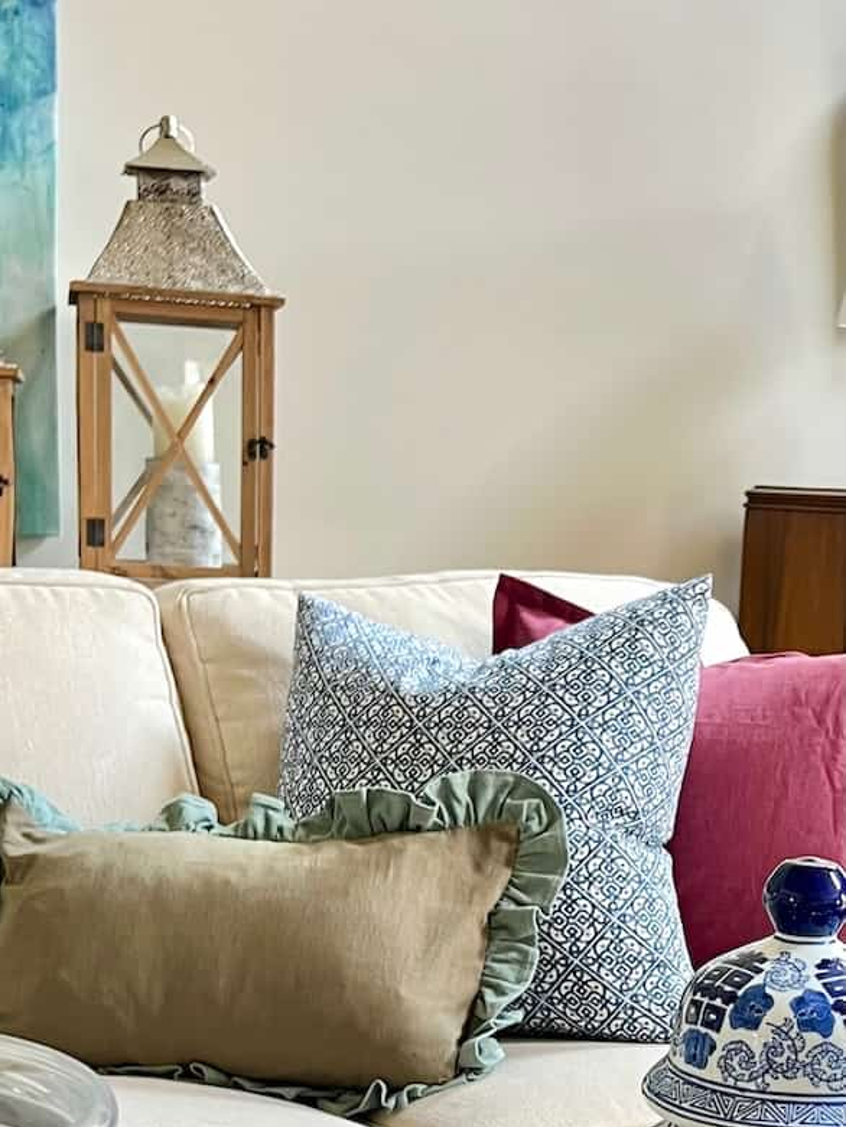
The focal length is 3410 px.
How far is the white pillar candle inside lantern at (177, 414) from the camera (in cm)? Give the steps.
Opposite edges: (194, 360), (195, 464)
Actual span ~ 11.5 cm
Apparent span = sqrt((195 - 194)**2 + (464 - 360)**2) = 104 px
Distance from the camera = focal length * actual span / apparent span = 3410 * 11.5 / 104 = 377.1 cm
